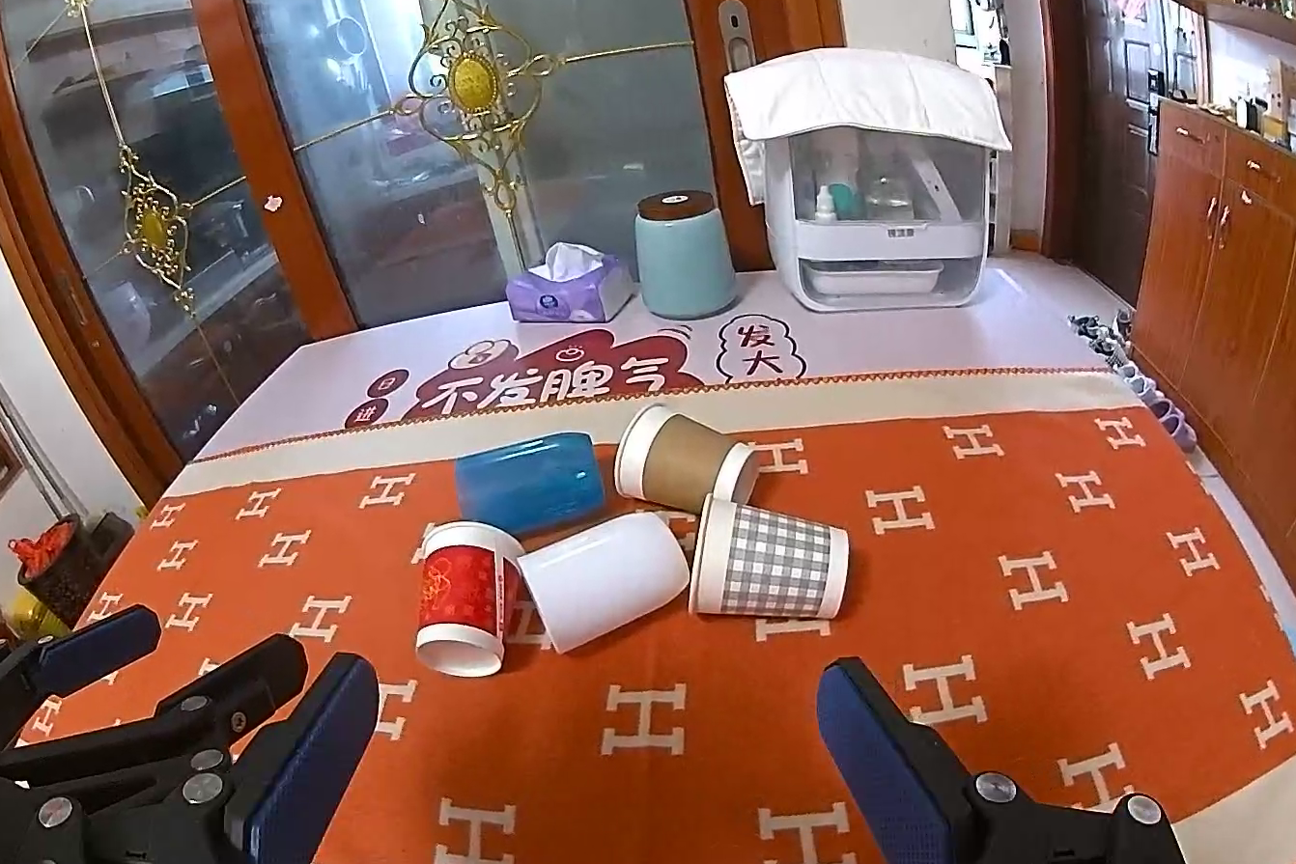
**Question:** Is the red cup @ (x=472, y=578) too wide to go between the gripper's fingers at their full opening of 14 cm?
**Answer:** Nope.

**Question:** Please state whether the orange H-patterned cloth @ (x=611, y=857) is down or up from the red cup @ (x=472, y=578) in the image frame.
**Answer:** Down.

